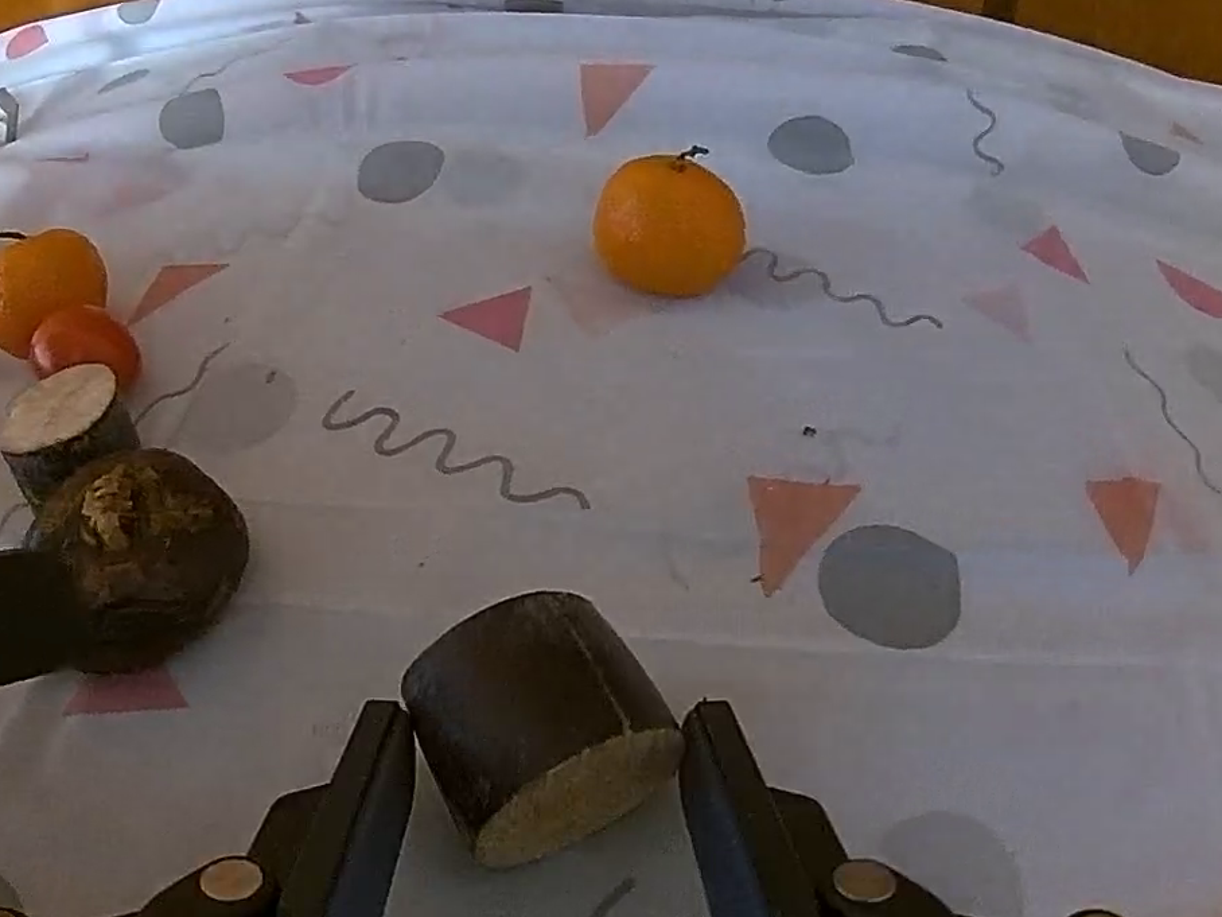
width of the large orange at (664, 220) (metres):
0.040
width of the dark cut cylinder at (544, 730) (metres):
0.033
the large orange at (664, 220) z-depth (metres):
0.200
range to the red tomato (metres):
0.180
